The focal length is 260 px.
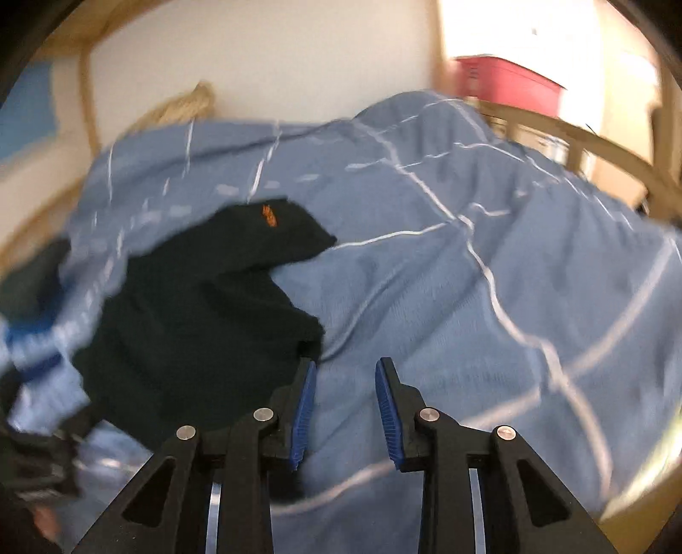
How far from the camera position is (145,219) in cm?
43.7

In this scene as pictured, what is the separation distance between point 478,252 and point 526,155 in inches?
17.90

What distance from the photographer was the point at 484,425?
11.3cm

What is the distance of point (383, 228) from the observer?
0.334 m

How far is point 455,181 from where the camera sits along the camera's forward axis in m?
0.436

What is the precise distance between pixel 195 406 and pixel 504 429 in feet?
0.591

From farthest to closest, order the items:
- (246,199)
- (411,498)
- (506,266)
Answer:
1. (246,199)
2. (506,266)
3. (411,498)

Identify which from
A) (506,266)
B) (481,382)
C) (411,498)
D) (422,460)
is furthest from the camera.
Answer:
(506,266)

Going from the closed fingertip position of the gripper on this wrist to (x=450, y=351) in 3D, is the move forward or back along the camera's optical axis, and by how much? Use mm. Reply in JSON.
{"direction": "forward", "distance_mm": 29}

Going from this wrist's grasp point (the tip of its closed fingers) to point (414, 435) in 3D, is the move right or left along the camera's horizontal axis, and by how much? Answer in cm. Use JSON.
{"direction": "right", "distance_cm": 2.0}

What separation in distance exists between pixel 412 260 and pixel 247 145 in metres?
0.837

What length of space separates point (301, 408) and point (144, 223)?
57.9 centimetres

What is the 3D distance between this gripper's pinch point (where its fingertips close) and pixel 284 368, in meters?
0.058

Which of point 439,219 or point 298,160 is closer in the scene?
point 439,219

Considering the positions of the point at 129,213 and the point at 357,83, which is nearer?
the point at 129,213

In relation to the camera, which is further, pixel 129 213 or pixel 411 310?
pixel 129 213

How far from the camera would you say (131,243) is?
0.405m

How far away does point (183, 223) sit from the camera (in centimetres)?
42.1

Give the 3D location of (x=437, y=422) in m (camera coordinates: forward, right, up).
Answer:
(0.072, 0.029, -0.041)

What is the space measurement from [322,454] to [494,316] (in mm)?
157

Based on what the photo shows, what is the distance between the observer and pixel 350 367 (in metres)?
0.179

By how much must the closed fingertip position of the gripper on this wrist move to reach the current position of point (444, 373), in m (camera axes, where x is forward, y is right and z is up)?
(0.012, 0.057, -0.011)

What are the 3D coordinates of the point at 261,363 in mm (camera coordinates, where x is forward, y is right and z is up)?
(175, -59, -50)

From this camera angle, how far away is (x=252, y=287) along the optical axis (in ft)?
0.828

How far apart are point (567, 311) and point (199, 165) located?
94.6 centimetres

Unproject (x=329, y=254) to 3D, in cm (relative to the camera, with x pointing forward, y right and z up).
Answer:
(30.0, -1.8, 4.5)

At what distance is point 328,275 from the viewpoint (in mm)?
271
